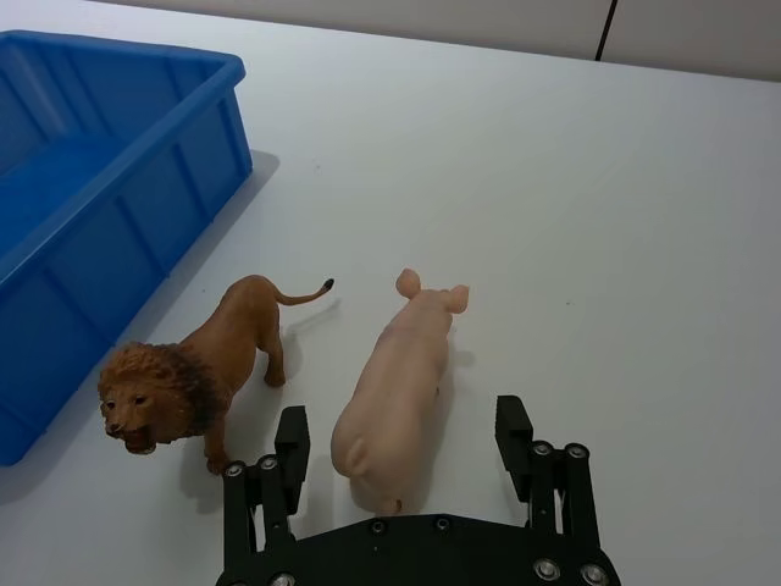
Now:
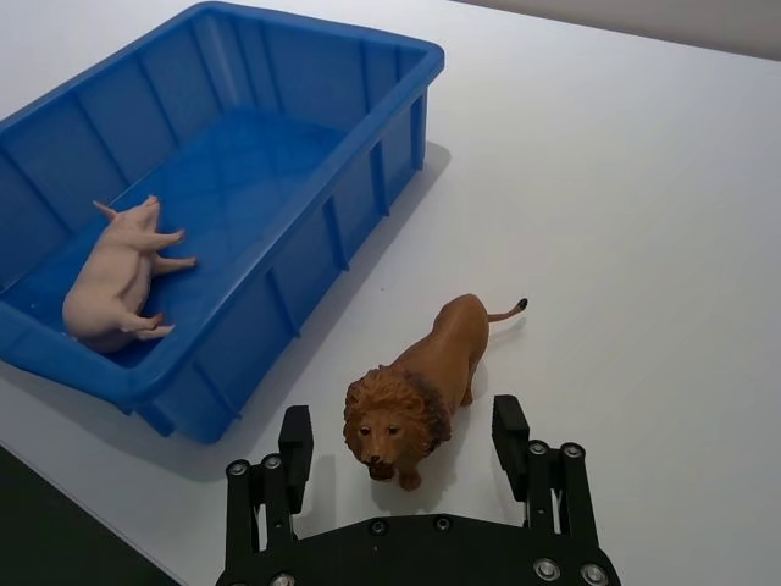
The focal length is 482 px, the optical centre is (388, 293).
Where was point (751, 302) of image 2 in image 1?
[544, 258]
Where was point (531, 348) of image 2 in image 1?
[346, 325]
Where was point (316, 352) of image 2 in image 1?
hidden
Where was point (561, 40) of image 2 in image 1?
[389, 52]
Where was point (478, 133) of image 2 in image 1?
[307, 139]
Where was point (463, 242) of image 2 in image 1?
[286, 238]
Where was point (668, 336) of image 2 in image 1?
[472, 297]
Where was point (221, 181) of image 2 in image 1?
[44, 208]
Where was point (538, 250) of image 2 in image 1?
[357, 237]
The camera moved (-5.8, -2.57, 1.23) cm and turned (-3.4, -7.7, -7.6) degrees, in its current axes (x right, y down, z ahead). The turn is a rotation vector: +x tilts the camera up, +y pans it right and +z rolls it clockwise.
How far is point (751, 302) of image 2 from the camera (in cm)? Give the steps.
Same point in image 1: (544, 258)
Lens distortion: small
Without the rotation = (544, 258) rotated by (3.4, 7.7, 7.6) degrees = (626, 253)
Parallax in x = 626 - 751 = -125 px
Pixels from centre = 626 - 388 = 238 px
Depth = (focal length × move right - pixels from centre × move ahead) / parallax = (482 × (-5.8) - 238 × 1.23) / (-125) = (-2795.6 - 292.74) / (-125) = -3088.34 / (-125) = 24.7 cm
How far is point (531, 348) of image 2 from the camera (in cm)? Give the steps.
Same point in image 1: (346, 325)
Lens distortion: small
Without the rotation = (346, 325) rotated by (3.4, 7.7, 7.6) degrees = (409, 295)
Parallax in x = 409 - 531 = -122 px
Pixels from centre = 409 - 388 = 21 px
Depth = (focal length × move right - pixels from centre × move ahead) / parallax = (482 × (-5.8) - 21 × 1.23) / (-122) = (-2795.6 - 25.83) / (-122) = -2821.43 / (-122) = 23.1 cm
